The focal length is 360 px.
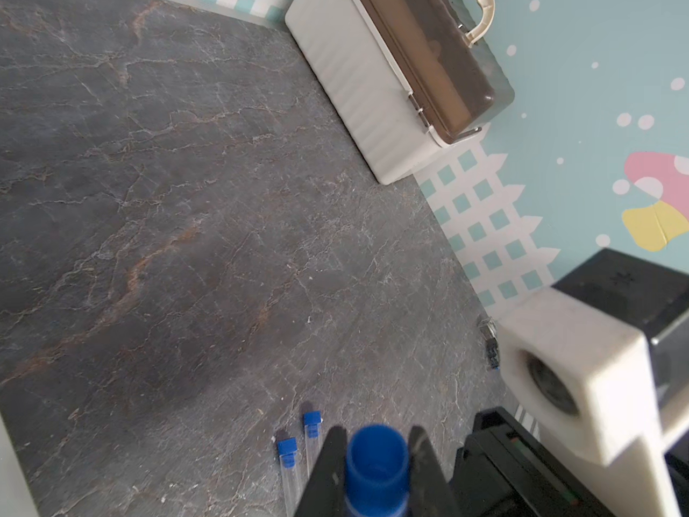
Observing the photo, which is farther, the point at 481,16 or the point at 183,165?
the point at 481,16

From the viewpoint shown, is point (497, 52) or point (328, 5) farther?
point (497, 52)

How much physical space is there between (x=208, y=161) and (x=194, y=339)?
0.178m

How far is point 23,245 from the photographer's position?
267 millimetres

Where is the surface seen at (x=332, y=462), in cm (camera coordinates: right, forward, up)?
(-0.2, 8.1, -4.2)

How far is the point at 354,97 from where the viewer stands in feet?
1.804

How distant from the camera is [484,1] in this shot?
1.595 ft

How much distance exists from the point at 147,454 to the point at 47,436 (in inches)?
2.30

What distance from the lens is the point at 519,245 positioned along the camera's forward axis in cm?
63.8

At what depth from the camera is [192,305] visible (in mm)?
324

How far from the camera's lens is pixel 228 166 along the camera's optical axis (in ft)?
1.333

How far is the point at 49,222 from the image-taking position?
0.282 m

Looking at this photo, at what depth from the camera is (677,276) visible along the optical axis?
0.089 meters

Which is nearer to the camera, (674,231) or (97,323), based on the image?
(97,323)

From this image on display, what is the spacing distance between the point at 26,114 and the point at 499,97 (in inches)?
19.62

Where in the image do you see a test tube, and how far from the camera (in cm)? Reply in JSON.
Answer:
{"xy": [376, 466], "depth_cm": 8.2}

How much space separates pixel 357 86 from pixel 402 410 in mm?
430

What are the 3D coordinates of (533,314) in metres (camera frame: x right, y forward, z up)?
(0.054, 0.098, -0.015)
